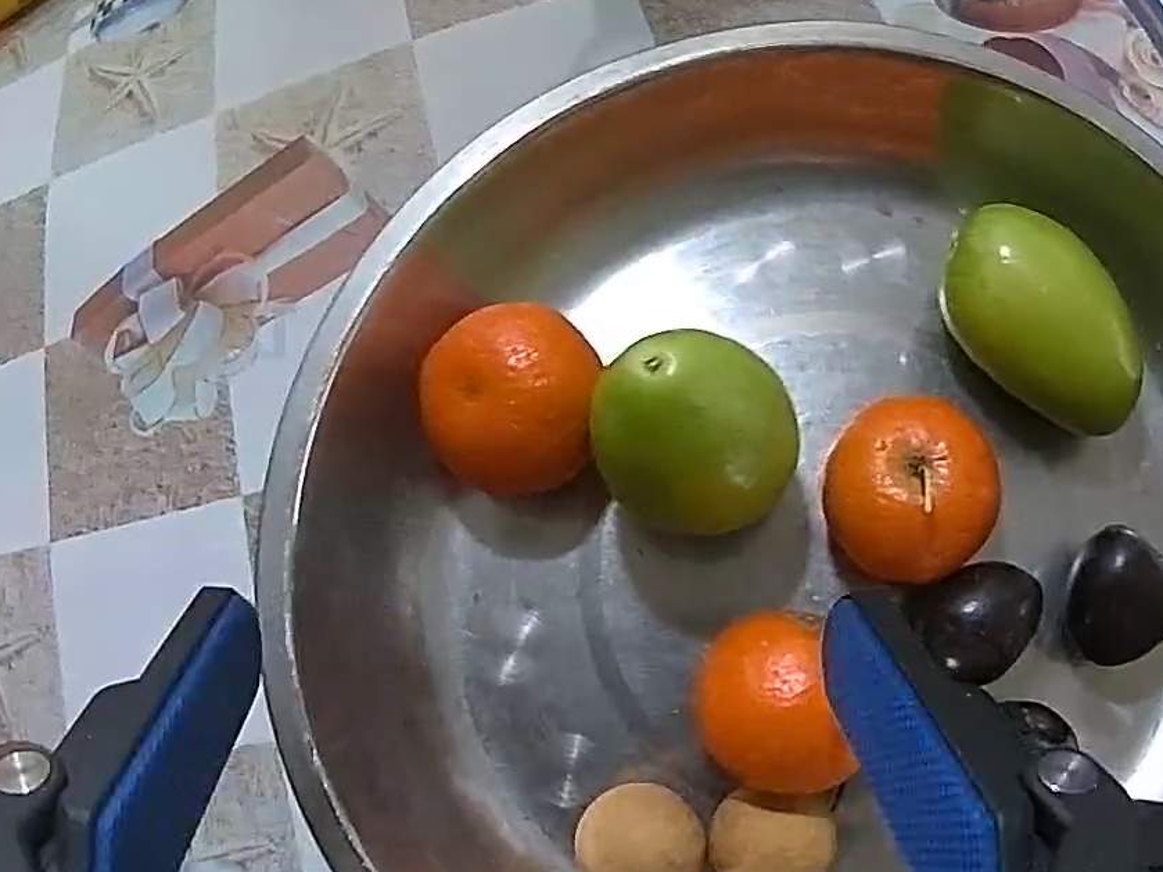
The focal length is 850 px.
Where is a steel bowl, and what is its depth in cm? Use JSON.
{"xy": [473, 663], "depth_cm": 17.5}
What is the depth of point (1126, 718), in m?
0.14
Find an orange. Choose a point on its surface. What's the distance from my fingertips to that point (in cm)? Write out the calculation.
Where the fingertips would meet: at (542, 608), depth ~ 12.9 cm
Orange: at (505, 387), depth ~ 16.0 cm
Ahead = object depth - fingertip depth = 16.0 - 12.9 = 3.1 cm
Right of the fingertips ~ -0.7 cm
Down from the fingertips ~ -3.4 cm
Total distance = sqrt(ahead**2 + right**2 + down**2) = sqrt(3.1**2 + (-0.7)**2 + (-3.4)**2) = 4.7 cm
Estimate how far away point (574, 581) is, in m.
0.18
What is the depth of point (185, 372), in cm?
21.3
